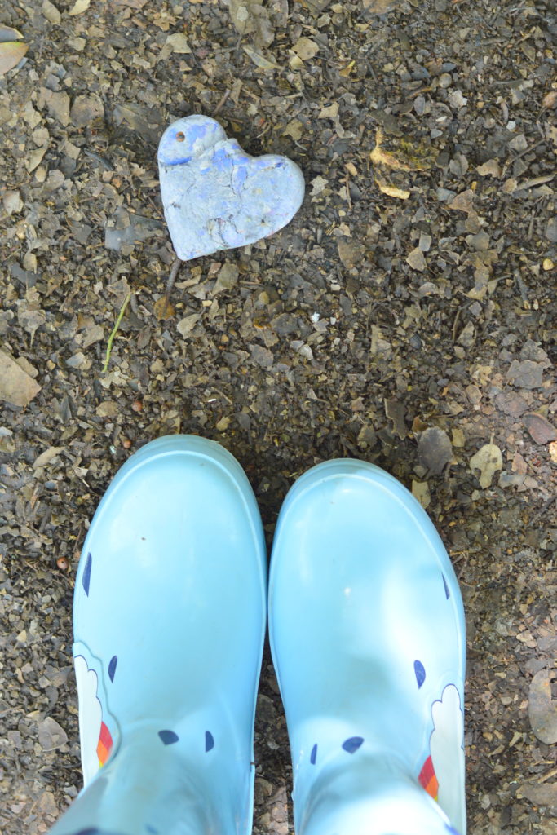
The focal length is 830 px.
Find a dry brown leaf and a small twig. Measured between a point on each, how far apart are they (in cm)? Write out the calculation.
Dry brown leaf: at (401, 154), depth ≈ 44.3 cm
Small twig: at (115, 333), depth ≈ 45.3 cm
Offset across the image ≈ 18.0 cm
Depth offset = 45.3 - 44.3 = 1.0 cm
Total distance = √(offset across the image² + depth offset²) = √(18.0² + 1.0²) = 18.0 cm
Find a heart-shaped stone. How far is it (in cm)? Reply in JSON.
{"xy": [221, 188], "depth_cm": 43.6}
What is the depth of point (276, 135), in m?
0.445
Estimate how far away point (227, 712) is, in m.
0.419
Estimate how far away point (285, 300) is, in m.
0.449
